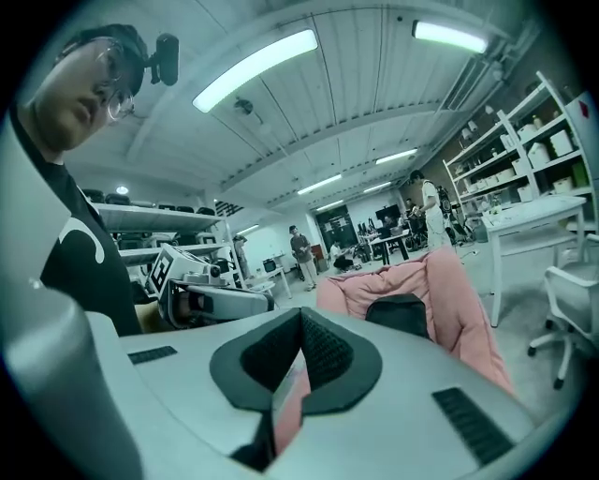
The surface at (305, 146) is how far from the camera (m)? 2.307m
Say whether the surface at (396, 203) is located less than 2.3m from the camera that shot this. Nope
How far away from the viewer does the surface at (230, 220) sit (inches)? 180.9in
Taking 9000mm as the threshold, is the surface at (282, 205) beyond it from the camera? Nope
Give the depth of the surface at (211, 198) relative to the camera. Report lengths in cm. 256.0cm
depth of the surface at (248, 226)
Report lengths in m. 4.750m
